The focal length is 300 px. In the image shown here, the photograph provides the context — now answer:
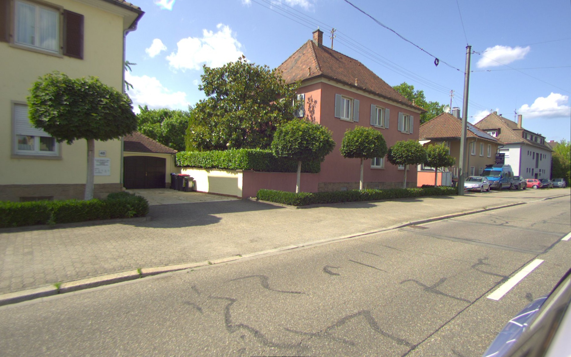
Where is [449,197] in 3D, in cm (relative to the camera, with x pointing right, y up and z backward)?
(1060, -137, -1869)

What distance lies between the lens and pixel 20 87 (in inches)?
345

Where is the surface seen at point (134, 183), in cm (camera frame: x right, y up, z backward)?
(-956, -55, -1919)

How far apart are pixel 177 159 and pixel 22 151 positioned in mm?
11041

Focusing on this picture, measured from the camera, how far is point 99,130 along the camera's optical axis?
285 inches

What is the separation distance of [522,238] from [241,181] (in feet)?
34.5

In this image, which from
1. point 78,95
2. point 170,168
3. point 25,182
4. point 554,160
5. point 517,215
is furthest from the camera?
point 554,160

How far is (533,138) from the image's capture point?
5015 centimetres

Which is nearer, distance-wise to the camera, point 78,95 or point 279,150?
point 78,95

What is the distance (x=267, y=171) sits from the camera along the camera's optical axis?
602 inches

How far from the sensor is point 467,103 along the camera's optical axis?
72.5ft

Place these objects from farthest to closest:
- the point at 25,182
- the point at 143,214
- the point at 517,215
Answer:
1. the point at 517,215
2. the point at 25,182
3. the point at 143,214

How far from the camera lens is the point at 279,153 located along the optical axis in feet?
40.4

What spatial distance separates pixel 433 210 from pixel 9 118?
1482cm

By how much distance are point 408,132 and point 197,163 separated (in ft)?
54.6

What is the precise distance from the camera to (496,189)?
3000 centimetres

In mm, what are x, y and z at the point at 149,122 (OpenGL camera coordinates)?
(-12851, 4879, -28657)

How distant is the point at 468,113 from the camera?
22078mm

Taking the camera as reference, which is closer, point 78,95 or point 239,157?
point 78,95

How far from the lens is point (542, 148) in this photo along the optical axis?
52.2 meters

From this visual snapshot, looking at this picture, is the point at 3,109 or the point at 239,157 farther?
the point at 239,157

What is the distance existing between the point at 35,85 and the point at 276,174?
10181 millimetres

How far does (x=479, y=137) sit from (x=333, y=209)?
3141 cm
